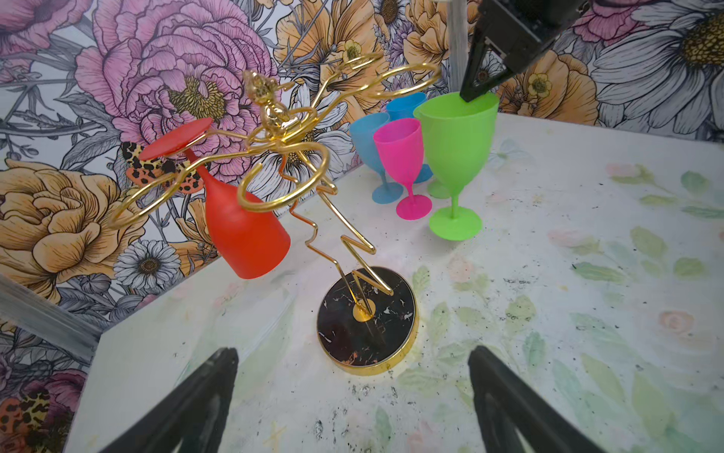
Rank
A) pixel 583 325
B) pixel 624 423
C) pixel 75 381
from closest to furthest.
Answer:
pixel 624 423
pixel 583 325
pixel 75 381

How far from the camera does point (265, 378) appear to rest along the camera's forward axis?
1.235 feet

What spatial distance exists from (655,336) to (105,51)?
867 millimetres

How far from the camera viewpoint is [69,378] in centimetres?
52.4

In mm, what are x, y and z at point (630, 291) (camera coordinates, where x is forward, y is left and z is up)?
(309, -337, -84)

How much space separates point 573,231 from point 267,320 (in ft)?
1.691

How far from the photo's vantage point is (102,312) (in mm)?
598

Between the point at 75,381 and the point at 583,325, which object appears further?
the point at 75,381

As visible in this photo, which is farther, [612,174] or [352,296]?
[612,174]

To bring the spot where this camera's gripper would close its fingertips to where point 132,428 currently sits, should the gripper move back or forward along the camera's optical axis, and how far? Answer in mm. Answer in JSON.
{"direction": "back", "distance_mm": 33}

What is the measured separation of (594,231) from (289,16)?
0.680 meters

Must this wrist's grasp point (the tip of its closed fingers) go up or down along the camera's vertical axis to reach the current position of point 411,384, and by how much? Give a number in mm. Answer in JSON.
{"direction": "down", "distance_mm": 140}

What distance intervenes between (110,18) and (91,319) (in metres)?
0.594

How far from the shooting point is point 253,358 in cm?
40.6

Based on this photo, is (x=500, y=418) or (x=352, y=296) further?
(x=352, y=296)

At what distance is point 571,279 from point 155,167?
761mm

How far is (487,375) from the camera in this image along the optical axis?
0.088 meters

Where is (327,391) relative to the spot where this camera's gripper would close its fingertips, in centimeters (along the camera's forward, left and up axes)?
(24.3, 3.2, -16.3)

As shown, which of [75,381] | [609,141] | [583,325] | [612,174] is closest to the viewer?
[583,325]

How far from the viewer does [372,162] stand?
53.1 cm

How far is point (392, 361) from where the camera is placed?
326 mm

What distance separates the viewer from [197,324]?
500 millimetres

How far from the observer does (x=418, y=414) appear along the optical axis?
11.40 inches

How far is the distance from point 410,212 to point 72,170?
0.655m

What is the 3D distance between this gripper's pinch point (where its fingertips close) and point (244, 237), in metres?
0.244

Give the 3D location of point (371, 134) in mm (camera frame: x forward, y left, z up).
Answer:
(481, -35, 147)

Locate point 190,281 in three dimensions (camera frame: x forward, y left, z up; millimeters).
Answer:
(607, 387, -140)
